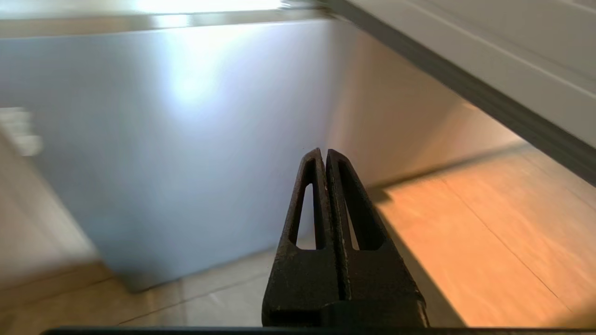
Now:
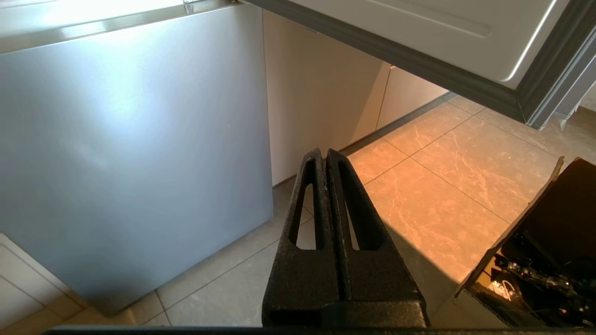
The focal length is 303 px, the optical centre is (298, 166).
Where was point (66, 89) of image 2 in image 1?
[145, 76]
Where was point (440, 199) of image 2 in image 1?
[490, 260]
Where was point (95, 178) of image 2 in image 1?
[150, 165]
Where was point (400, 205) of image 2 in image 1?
[444, 254]
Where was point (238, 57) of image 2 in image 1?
[318, 72]
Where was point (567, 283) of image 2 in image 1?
out of view
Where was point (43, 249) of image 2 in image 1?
[88, 220]
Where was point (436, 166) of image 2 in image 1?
[493, 221]
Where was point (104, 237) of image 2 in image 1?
[144, 221]
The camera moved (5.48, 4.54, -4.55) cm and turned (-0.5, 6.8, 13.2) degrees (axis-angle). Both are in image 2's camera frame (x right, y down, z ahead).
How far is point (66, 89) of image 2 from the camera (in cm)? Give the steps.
Match in image 1: (145, 76)
Lens distortion: small
Without the rotation = (145, 76) rotated by (0.5, -6.8, -13.2) degrees = (78, 111)
Disparity in y = 111 - 89 = 22 px
Pixels from centre = 111 - 166 = -55 px
Depth = (focal length · move down - pixels from centre · move ahead) / disparity = (303 · 4.54 - (-55) · (-4.55)) / 22 = (1375.62 - 250.25) / 22 = 1125.37 / 22 = 51.2 cm
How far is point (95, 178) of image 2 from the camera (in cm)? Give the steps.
Match in image 1: (150, 165)
Lens distortion: small
Without the rotation = (150, 165) rotated by (0.5, -6.8, -13.2) degrees = (107, 203)
Disparity in y = 203 - 178 = 25 px
Pixels from centre = 203 - 166 = 37 px
Depth = (focal length · move down - pixels from centre · move ahead) / disparity = (303 · 4.54 - 37 · (-4.55)) / 25 = (1375.62 - (-168.35)) / 25 = 1543.97 / 25 = 61.8 cm
